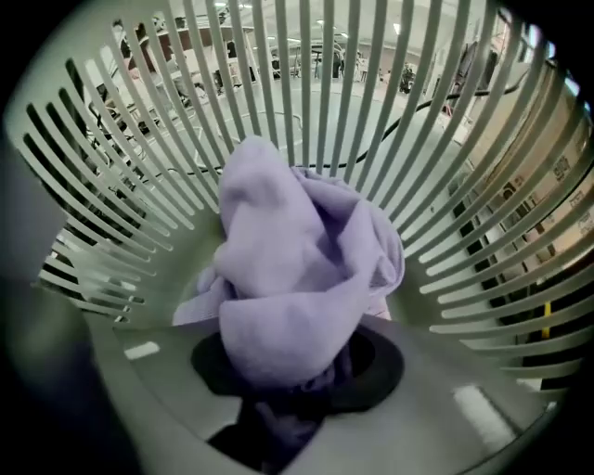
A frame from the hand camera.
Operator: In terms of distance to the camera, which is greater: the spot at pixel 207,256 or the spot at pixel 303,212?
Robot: spot at pixel 207,256
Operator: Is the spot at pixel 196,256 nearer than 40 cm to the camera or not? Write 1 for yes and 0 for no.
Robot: 1
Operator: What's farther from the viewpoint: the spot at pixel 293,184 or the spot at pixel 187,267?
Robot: spot at pixel 187,267
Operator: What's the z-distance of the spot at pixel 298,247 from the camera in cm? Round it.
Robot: 8
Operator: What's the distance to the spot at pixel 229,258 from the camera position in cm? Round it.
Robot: 8
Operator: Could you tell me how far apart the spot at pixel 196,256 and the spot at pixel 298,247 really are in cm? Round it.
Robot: 14
